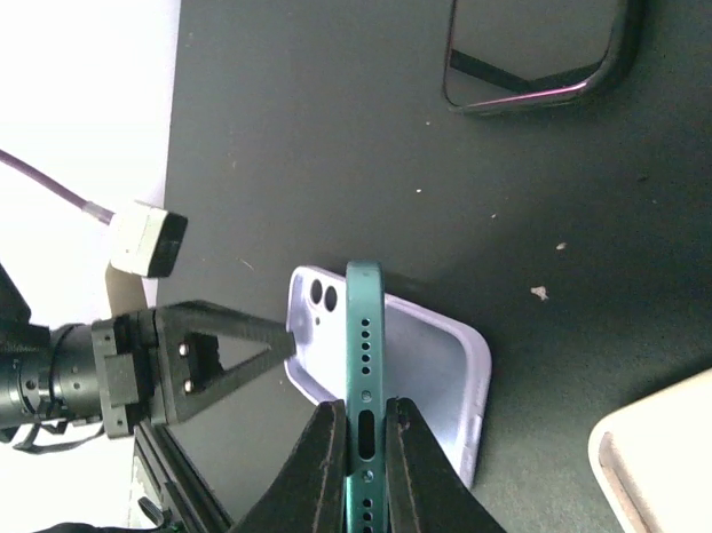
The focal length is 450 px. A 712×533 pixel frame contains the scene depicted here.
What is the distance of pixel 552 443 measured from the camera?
0.155 m

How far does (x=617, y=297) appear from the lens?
14.1 cm

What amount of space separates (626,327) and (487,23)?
12.5cm

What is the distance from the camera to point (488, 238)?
18.2 centimetres

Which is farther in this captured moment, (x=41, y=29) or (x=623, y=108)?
(x=41, y=29)

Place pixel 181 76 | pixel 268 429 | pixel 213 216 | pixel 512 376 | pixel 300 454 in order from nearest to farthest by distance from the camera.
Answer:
pixel 300 454
pixel 512 376
pixel 268 429
pixel 213 216
pixel 181 76

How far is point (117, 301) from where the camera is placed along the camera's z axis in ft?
0.845

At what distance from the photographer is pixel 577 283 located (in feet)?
0.498

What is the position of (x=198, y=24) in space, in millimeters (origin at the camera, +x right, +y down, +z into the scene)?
(-194, -299, 547)

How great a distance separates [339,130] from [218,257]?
0.220 metres

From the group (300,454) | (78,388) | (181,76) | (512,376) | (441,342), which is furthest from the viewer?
(181,76)

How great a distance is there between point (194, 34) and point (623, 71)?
0.557m

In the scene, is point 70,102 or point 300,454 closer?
point 300,454

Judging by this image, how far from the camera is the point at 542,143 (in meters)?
0.166

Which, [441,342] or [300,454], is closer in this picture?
[300,454]

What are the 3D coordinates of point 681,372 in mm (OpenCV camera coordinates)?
(93, 30, 127)

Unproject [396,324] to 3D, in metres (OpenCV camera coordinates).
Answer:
(0.020, 0.028, 0.218)

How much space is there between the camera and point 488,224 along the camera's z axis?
183mm

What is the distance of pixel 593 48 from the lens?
5.58 inches

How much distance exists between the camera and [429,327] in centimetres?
20.2

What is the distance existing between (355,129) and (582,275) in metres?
0.158

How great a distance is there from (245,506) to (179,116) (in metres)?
0.481

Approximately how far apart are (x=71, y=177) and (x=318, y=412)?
0.695m
